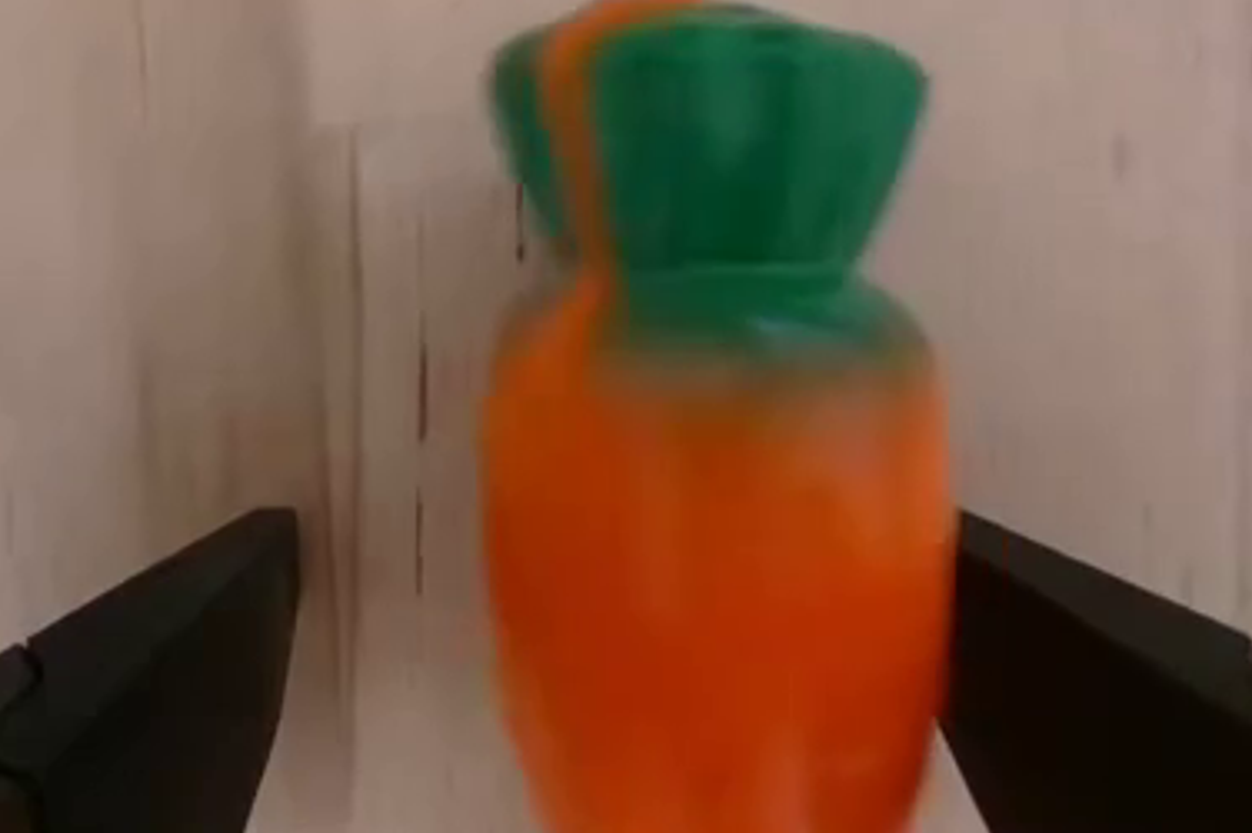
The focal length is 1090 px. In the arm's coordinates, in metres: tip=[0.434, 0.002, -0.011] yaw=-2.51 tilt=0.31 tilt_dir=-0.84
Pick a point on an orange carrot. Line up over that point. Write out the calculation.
Orange carrot: pixel (714, 524)
Where the gripper would land: (618, 550)
Offset right in the image ≈ 0.004 m
Offset up in the image ≈ 0.009 m
Image right, in the arm's axes = (cos(yaw), sin(yaw)) = (cos(-2.51), sin(-2.51)) = (-0.807, -0.590)
Image up, in the arm's axes = (-sin(yaw), cos(yaw)) = (0.590, -0.807)
Move = offset right · image right + offset up · image up = 0.004 · (-0.807, -0.590) + 0.009 · (0.590, -0.807) = (0.002, -0.010) m
New position = tip + move = (0.434, 0.002) + (0.002, -0.010) = (0.436, -0.008) m
Length of the move = √(0.002² + (-0.010)²) = 0.010 m
Lined up before the move (within 0.02 m)? 0.010 < 0.02, so yes
